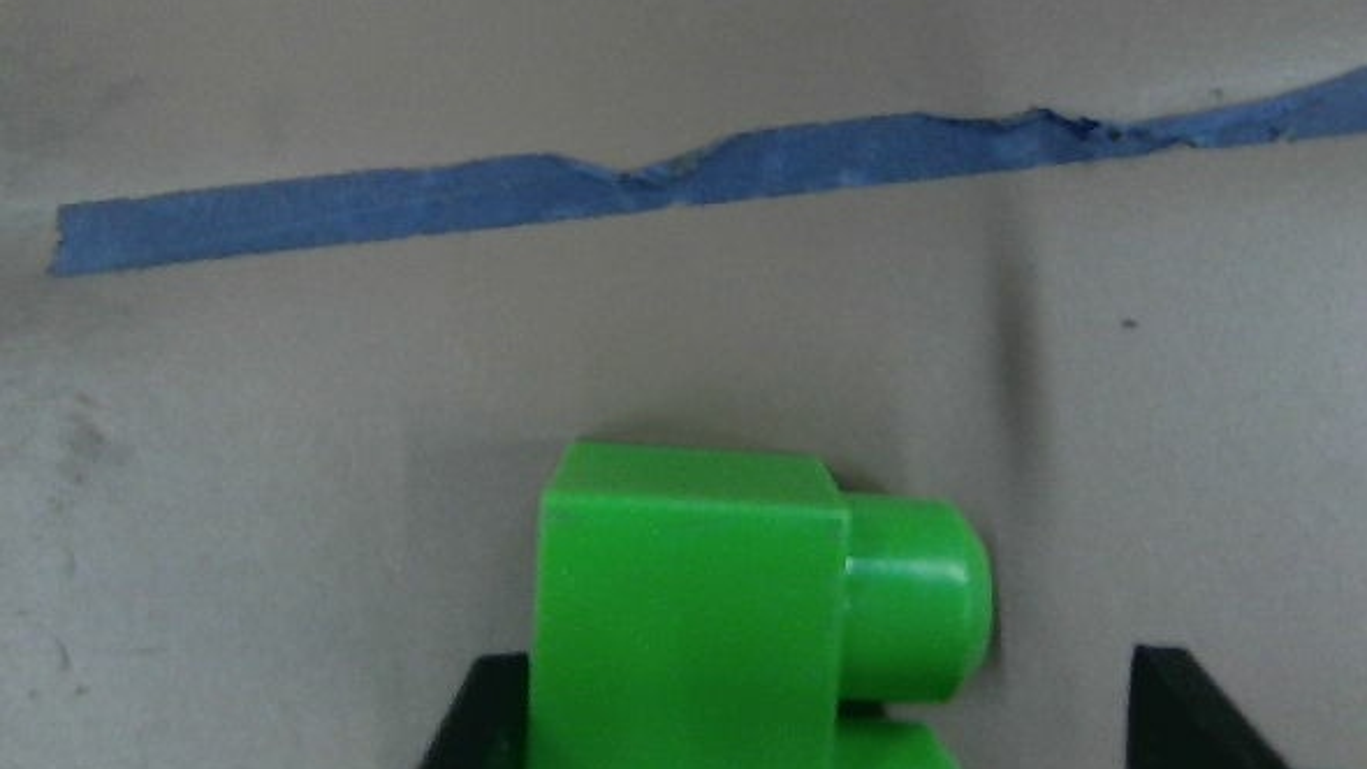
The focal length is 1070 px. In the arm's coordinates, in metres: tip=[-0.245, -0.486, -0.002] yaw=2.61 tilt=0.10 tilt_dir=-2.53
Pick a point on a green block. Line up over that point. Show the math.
Green block: pixel (724, 596)
Going straight down, the gripper lands at: (827, 691)
Error right in the image ~ -0.016 m
Error up in the image ~ 0.023 m
Image right, in the arm's axes = (cos(yaw), sin(yaw)) = (cos(2.61), sin(2.61)) = (-0.862, 0.507)
Image up, in the arm's axes = (-sin(yaw), cos(yaw)) = (-0.507, -0.862)
Move = error right * image right + error up * image up = -0.016 * (-0.862, 0.507) + 0.023 * (-0.507, -0.862) = (0.002, -0.028) m
Target = tip + move = (-0.245, -0.486) + (0.002, -0.028) = (-0.243, -0.514) m
Length of the move = sqrt(0.002**2 + (-0.028)**2) = 0.028 m
Lined up before moving (within 0.02 m)? 0.028 >= 0.02, so no
